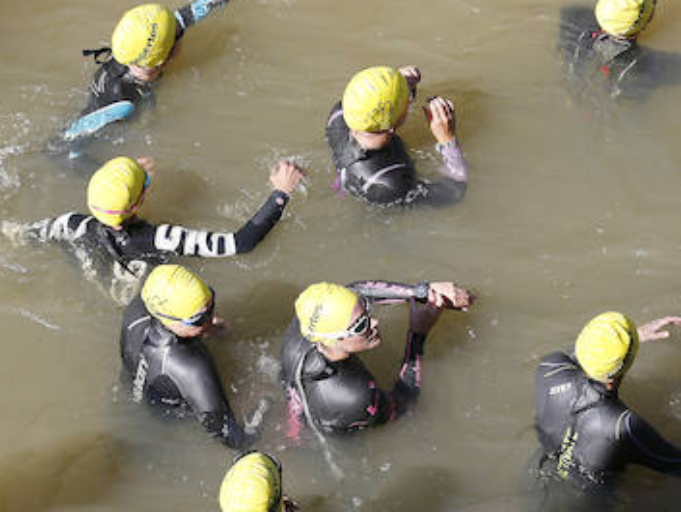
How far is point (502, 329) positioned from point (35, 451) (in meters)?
3.14

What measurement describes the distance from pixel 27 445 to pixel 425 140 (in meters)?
3.72

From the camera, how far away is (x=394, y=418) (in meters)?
8.34

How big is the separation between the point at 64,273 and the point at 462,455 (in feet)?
9.94

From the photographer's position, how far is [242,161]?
988cm

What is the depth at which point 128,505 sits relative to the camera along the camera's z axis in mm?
8058

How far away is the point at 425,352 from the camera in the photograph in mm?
8811

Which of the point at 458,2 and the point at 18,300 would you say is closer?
the point at 18,300

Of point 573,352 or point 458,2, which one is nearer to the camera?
point 573,352

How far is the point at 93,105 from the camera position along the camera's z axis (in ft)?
32.3

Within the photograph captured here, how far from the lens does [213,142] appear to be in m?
10.0

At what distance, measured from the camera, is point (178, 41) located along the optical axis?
10.5 m

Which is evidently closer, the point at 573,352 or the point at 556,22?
the point at 573,352

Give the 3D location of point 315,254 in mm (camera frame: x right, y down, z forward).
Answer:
(-171, -8, 9311)

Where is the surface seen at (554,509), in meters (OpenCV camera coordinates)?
(1.31, 1.54, 7.97)

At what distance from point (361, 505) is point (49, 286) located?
8.92 feet

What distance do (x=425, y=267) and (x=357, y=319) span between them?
70.2 inches

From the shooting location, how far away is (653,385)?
8615 mm

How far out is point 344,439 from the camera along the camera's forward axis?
27.3 ft

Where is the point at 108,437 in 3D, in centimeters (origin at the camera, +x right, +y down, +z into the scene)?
(-146, 115, 840)

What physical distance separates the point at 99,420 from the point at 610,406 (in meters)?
3.24
